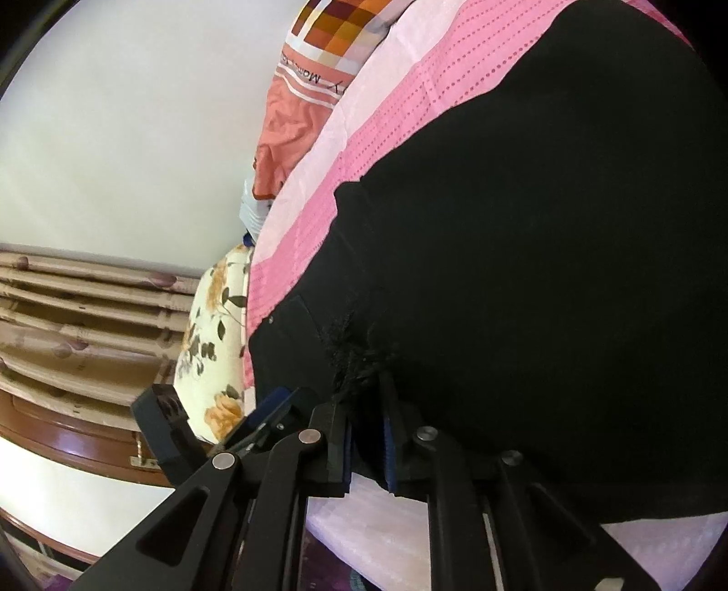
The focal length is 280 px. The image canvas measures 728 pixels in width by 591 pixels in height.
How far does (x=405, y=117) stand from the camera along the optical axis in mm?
201

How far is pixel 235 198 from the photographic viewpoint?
762mm

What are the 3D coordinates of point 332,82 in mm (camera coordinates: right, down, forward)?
(-48, -353, 329)

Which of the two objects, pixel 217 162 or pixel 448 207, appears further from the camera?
pixel 217 162

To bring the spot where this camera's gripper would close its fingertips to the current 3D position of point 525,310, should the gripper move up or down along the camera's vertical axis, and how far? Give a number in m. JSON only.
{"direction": "up", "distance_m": 0.036}

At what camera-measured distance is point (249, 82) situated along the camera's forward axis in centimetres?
41.9

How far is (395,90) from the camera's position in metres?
0.222

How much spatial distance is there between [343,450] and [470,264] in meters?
0.094

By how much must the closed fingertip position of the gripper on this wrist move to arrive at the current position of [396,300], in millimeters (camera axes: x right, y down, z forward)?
(18, -41, 35)

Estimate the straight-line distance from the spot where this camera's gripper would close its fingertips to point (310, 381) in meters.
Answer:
0.145

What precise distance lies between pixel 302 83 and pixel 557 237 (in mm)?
449

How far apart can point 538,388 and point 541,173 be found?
0.277 feet

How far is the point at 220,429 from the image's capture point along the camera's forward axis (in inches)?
25.14

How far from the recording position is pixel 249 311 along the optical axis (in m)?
0.645

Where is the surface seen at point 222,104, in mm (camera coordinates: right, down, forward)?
(-322, -468, 454)

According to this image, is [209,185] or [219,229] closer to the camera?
[209,185]

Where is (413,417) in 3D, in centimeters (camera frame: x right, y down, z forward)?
(1.8, 3.7, 9.0)

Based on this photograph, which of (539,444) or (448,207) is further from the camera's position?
(448,207)

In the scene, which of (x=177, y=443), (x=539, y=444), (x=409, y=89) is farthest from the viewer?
(x=409, y=89)

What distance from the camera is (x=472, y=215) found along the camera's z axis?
0.393 ft

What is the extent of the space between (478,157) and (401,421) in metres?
0.126

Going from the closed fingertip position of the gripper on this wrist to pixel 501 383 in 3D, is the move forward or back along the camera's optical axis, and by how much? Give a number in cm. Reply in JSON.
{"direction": "back", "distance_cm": 3.0}

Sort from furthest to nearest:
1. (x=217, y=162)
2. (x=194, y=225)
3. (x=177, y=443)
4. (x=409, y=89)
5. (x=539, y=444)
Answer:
(x=194, y=225), (x=217, y=162), (x=409, y=89), (x=177, y=443), (x=539, y=444)

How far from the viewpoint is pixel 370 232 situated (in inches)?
7.56

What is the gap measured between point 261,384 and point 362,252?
269 millimetres

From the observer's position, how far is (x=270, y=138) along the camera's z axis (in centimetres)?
44.9

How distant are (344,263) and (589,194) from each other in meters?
0.181
